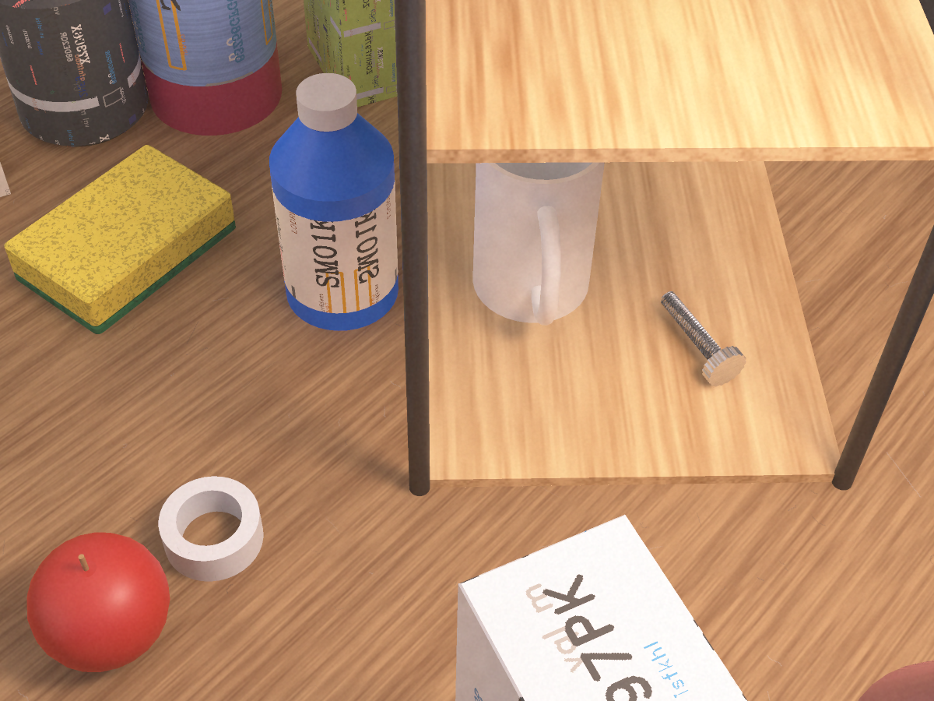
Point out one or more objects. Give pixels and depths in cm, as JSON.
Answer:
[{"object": "sponge", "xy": [121, 237], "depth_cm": 74.7}]

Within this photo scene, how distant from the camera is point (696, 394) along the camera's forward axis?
0.708m

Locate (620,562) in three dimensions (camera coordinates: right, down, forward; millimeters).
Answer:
(50, 69, 428)

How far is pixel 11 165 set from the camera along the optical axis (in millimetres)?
828

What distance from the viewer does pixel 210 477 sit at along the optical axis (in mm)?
654

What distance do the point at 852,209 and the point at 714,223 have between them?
0.303ft

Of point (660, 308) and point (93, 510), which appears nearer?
point (93, 510)

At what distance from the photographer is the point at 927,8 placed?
1.178 metres

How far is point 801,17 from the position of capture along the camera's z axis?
55.9 cm

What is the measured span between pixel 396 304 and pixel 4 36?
285mm

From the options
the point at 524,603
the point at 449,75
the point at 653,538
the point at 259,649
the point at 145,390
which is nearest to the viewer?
the point at 524,603

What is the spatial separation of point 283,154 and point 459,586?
32.0 cm

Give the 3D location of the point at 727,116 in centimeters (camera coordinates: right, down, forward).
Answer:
(10.3, -9.2, 51.6)

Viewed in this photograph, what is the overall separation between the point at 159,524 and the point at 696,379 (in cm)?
29.5

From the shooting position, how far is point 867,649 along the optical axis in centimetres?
62.0

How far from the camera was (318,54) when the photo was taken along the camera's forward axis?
0.888m

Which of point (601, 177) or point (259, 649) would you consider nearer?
point (259, 649)

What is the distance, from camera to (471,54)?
0.539 meters
